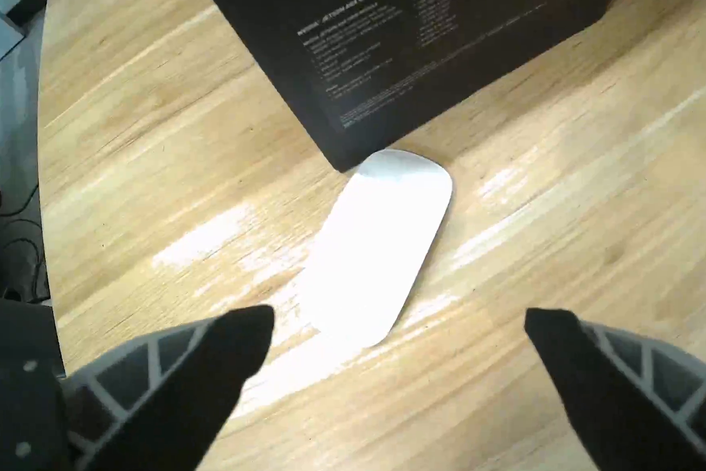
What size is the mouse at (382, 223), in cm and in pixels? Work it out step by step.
Physical size ≈ 11.1 cm
Endpoints: (331, 334), (415, 154)
Size in pixels = √((415 − 331)² + (334 − 154)²) = 199 px
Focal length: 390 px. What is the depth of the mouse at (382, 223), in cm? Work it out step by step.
Depth = focal length × physical size ÷ size in pixels = 390 × 11.1 ÷ 199 = 21.8 cm
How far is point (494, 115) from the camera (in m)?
0.240
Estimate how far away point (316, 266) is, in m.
0.212
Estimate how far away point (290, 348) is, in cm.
21.4
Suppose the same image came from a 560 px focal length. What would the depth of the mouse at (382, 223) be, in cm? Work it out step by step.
Depth = focal length × physical size ÷ size in pixels = 560 × 11.1 ÷ 199 = 31.2 cm
